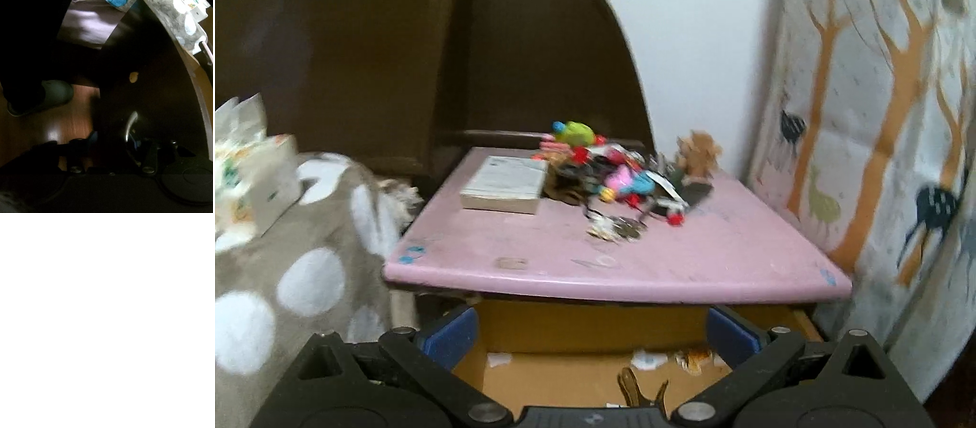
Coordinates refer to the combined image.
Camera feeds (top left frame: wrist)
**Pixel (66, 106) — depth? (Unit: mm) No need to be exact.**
~440 mm

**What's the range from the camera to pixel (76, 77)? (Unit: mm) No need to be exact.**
~467 mm

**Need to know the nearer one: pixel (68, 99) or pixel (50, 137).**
pixel (50, 137)

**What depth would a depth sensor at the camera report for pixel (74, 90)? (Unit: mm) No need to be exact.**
~476 mm

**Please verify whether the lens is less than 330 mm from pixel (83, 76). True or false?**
false

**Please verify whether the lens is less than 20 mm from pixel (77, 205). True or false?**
false

